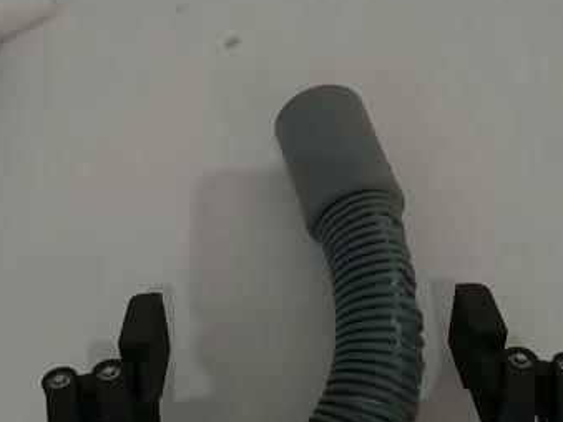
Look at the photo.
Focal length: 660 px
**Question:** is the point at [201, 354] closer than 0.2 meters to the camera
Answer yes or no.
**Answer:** Yes.

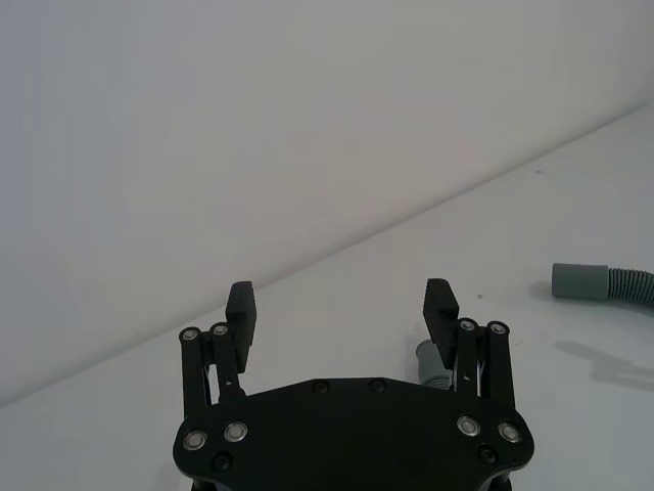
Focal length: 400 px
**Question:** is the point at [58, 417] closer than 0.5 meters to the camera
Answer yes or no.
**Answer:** Yes.

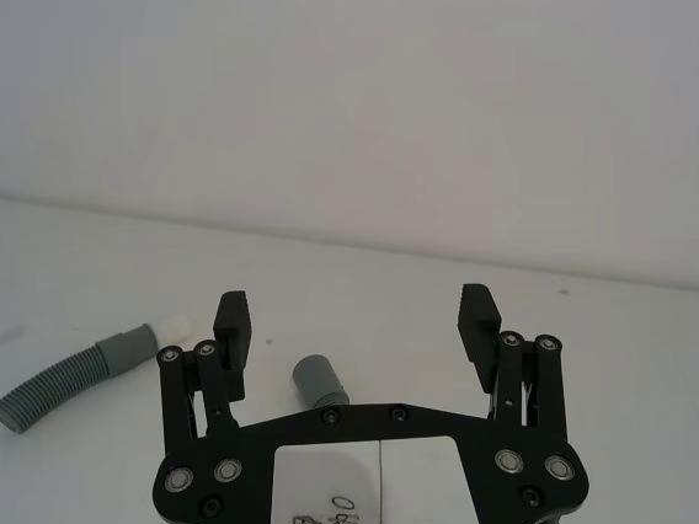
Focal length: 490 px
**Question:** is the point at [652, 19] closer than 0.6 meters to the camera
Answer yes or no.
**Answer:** Yes.

